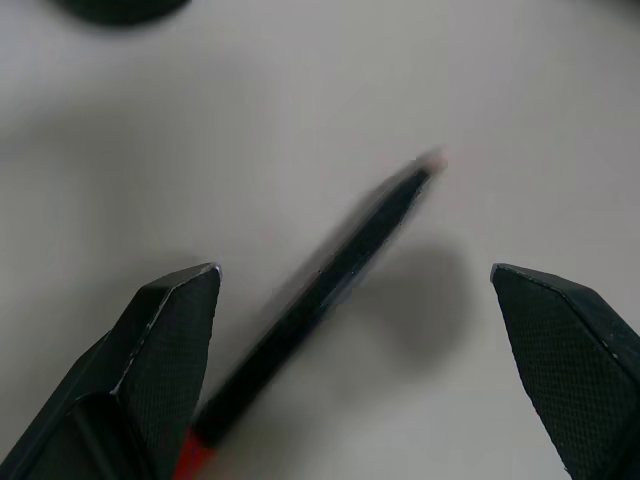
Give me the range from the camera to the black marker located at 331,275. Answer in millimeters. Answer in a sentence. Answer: It's 111 mm away.
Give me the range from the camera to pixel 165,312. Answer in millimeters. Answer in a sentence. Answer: It's 68 mm away.
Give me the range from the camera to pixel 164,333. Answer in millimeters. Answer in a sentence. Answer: It's 68 mm away.
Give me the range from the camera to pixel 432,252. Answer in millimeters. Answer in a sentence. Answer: It's 111 mm away.
